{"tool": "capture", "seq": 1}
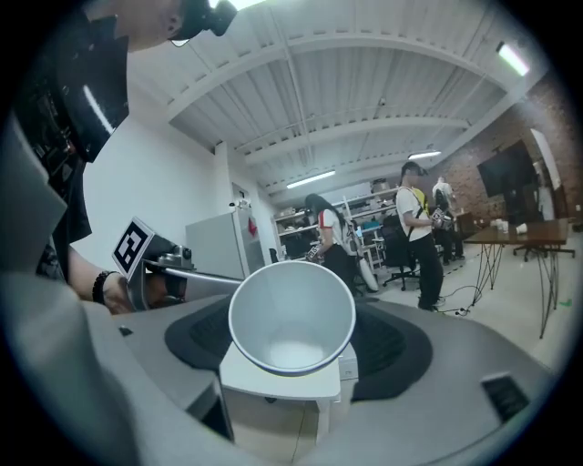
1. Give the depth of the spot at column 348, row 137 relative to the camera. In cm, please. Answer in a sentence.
The distance between the lens and the spot at column 348, row 137 is 236 cm.
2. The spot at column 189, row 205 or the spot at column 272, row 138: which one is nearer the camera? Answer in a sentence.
Comparing the spot at column 189, row 205 and the spot at column 272, row 138, the smaller distance from the camera belongs to the spot at column 189, row 205.
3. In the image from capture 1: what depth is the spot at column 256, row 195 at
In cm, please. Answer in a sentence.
The spot at column 256, row 195 lies at roughly 258 cm from the camera.
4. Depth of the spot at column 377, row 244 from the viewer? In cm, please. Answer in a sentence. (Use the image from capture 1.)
As far as I can tell, the spot at column 377, row 244 is 295 cm from the camera.
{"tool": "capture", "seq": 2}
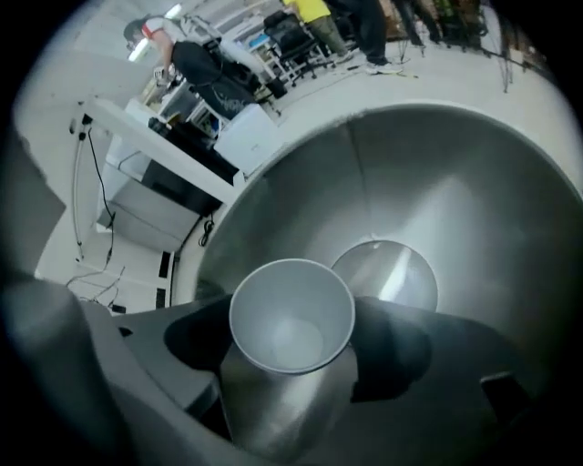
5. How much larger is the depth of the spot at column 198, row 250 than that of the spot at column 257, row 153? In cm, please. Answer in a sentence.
Along the depth axis, the spot at column 198, row 250 lies beyond the spot at column 257, row 153 by 14 cm.
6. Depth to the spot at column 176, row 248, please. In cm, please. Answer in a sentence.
The camera sees the spot at column 176, row 248 at a depth of 100 cm.
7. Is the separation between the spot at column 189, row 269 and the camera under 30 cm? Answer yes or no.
No.
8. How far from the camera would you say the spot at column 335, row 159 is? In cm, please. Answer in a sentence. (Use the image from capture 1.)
The spot at column 335, row 159 lies at roughly 315 cm from the camera.
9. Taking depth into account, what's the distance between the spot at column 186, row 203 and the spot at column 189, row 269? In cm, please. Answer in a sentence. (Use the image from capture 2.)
The real-world distance between the spot at column 186, row 203 and the spot at column 189, row 269 is approximately 45 cm.
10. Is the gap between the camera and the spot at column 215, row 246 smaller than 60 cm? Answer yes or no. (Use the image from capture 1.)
No.
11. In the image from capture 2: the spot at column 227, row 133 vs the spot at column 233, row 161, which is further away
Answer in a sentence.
Given the spot at column 227, row 133 and the spot at column 233, row 161, the farther one from the lens is the spot at column 233, row 161.
